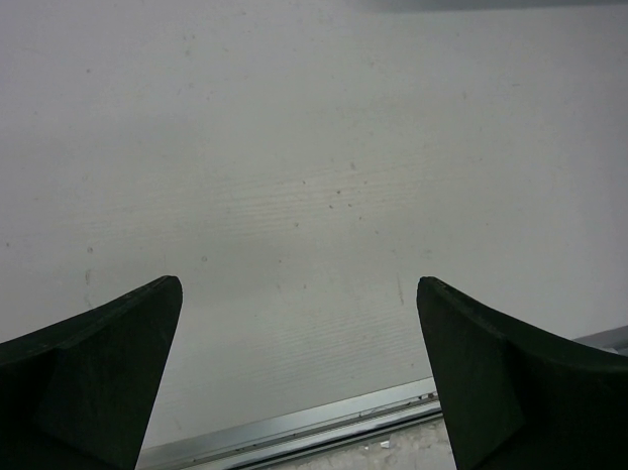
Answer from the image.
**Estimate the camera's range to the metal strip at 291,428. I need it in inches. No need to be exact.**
13

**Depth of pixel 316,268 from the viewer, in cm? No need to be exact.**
35

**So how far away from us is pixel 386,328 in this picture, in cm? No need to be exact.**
36

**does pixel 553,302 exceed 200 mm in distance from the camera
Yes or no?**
Yes.

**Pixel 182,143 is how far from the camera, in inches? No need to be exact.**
13

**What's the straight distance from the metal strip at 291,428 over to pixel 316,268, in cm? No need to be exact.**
14

